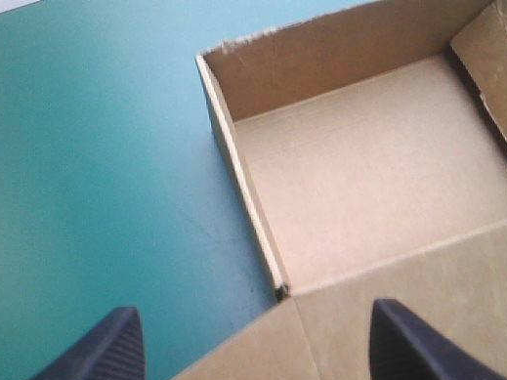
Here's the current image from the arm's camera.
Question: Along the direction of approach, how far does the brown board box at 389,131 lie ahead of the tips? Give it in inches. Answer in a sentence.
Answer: Only counting the approach direction, the brown board box at 389,131 is forward of the fingertip plane by 12.6 in.

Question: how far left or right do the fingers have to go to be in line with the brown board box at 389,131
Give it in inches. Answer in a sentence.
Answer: Measured sideways from the fingers, the position of the brown board box at 389,131 is 4.9 in right.

